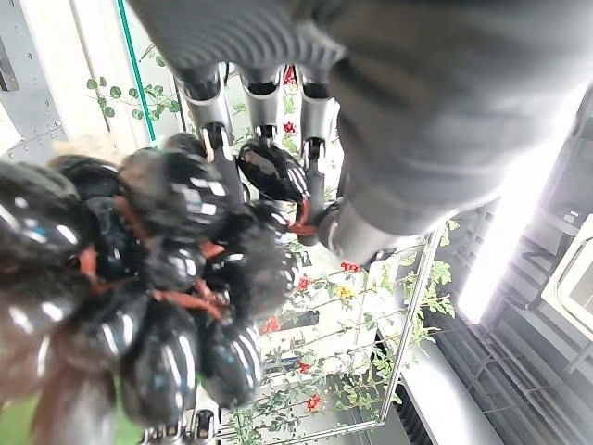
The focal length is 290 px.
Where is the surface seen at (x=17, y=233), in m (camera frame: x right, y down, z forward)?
(-0.082, -0.002, 0.084)

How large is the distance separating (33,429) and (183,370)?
0.058m

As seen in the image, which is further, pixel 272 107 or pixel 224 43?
pixel 272 107

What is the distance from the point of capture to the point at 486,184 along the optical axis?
7.3 centimetres

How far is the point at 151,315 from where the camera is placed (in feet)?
0.317

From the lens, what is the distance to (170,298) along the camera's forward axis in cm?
10.4

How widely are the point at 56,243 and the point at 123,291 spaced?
0.024m

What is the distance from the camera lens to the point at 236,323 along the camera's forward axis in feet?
0.378

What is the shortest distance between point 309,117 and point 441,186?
95 mm

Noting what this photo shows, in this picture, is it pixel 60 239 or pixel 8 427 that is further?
pixel 8 427

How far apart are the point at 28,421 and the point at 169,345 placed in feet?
0.309

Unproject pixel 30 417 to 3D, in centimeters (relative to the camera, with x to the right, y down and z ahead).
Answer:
(-11.4, 7.5, 12.1)

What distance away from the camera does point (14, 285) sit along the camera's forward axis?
3.32 inches

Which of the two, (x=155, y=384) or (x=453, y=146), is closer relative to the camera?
(x=453, y=146)

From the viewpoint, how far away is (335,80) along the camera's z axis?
72mm

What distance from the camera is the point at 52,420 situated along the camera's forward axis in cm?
9.5

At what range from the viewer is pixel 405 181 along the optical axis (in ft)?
0.249
